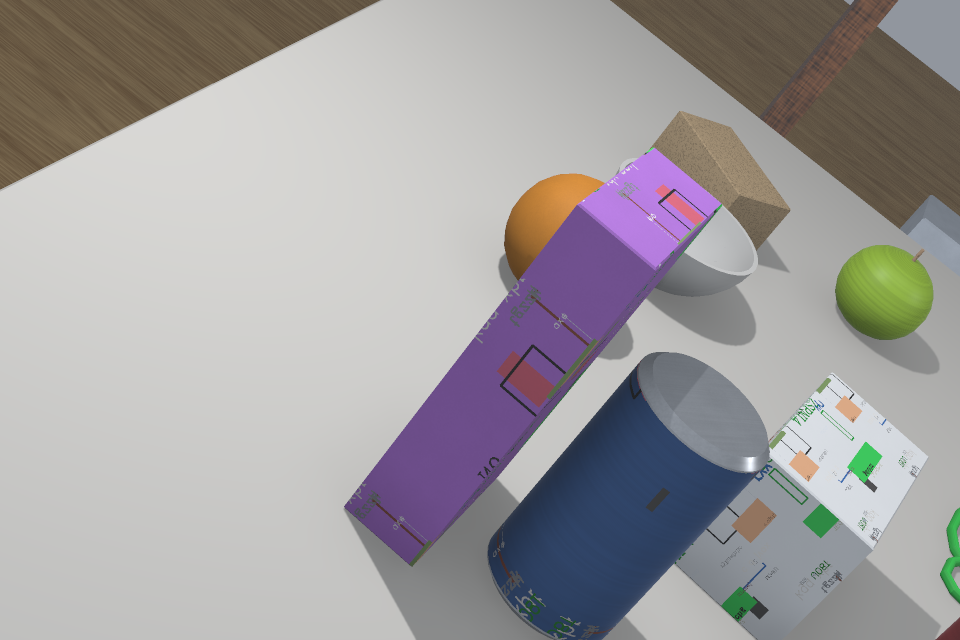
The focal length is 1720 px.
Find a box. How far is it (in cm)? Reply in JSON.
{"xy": [532, 351], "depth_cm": 66.5}
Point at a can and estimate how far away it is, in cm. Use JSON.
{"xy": [627, 497], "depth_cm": 69.2}
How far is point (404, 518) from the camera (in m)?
0.71
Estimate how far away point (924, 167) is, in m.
4.44
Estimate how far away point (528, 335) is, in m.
0.66
